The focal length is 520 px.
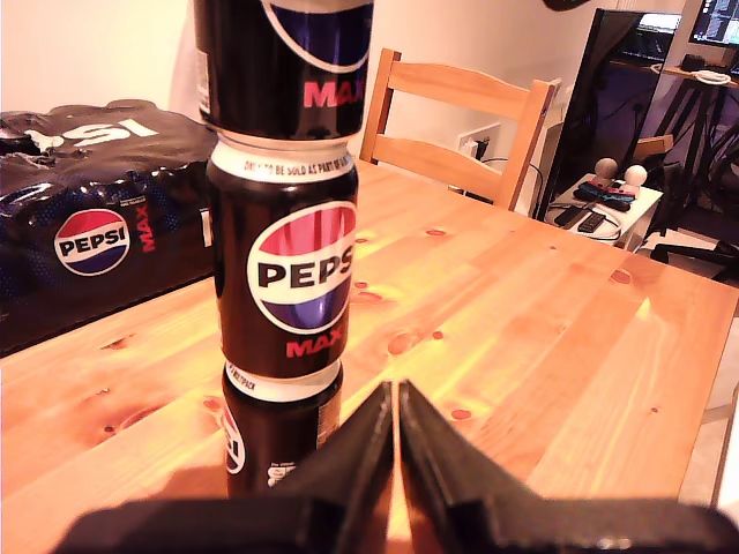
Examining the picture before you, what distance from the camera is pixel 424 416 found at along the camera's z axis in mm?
109

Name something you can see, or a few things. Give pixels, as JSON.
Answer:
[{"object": "chair", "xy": [461, 109]}]

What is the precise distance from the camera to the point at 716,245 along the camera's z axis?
2.69m

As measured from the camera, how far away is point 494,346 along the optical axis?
1.604 ft

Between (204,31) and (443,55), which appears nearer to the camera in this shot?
(204,31)

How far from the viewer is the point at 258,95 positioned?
18.1cm

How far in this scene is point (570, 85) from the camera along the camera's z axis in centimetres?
172.0

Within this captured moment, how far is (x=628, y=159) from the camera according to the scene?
2.42 m

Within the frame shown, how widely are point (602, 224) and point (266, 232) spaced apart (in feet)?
5.53

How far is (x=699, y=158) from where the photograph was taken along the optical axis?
2744 millimetres

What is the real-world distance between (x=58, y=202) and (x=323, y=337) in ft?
0.95

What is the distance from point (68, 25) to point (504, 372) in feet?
2.06

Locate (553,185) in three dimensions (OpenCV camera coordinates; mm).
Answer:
(443, -247, 1316)

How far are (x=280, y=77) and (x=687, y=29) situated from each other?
316.8cm

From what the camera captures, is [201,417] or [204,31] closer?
[204,31]

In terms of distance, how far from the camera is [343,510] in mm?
72

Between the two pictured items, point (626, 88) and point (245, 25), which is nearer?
point (245, 25)

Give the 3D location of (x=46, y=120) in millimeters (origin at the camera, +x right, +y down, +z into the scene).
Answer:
(-347, -171, 549)
